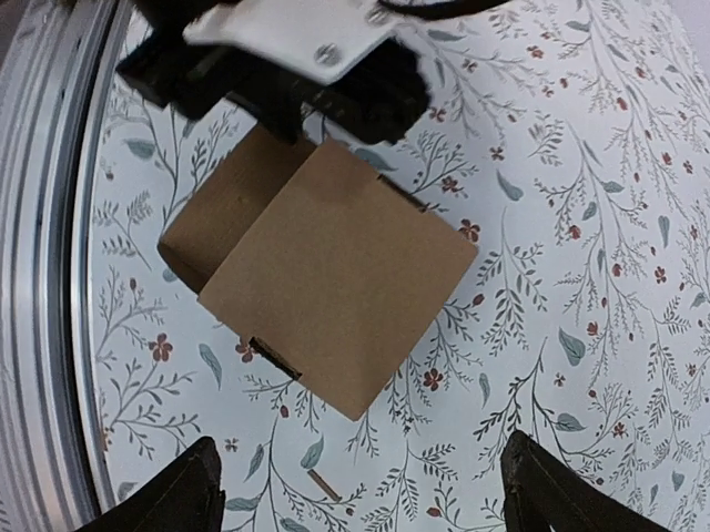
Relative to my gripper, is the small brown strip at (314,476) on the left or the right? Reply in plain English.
To line up with the small brown strip at (314,476), the gripper must shift left.
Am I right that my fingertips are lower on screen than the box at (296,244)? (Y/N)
Y.
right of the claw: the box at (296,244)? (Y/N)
N.
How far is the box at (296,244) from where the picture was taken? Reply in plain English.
Along the camera's viewing axis, the box at (296,244) is 18.4 cm out.
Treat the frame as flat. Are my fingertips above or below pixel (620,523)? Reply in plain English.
The fingertips appear above pixel (620,523) in the frame.
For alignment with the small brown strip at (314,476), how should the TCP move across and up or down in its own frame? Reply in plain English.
The in-plane displacement from the gripper axis to the small brown strip at (314,476) amounts to 2.9 cm to the left and 13.8 cm down.
